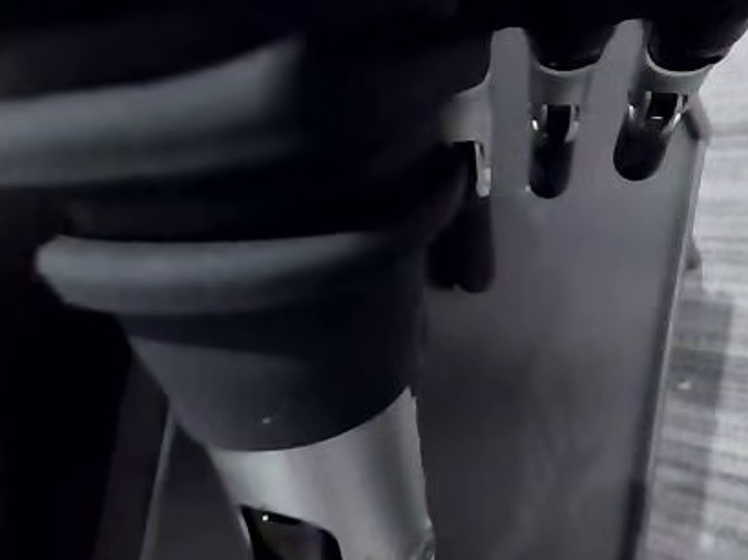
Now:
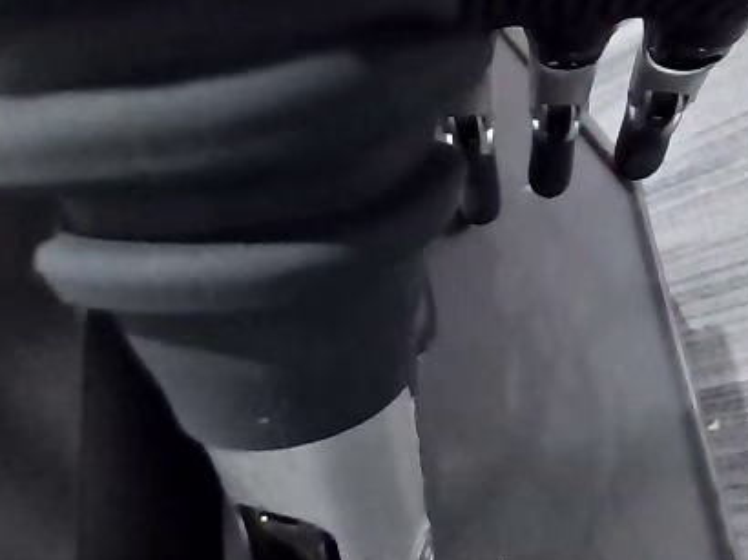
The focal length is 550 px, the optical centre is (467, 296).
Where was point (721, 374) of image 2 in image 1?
[712, 342]
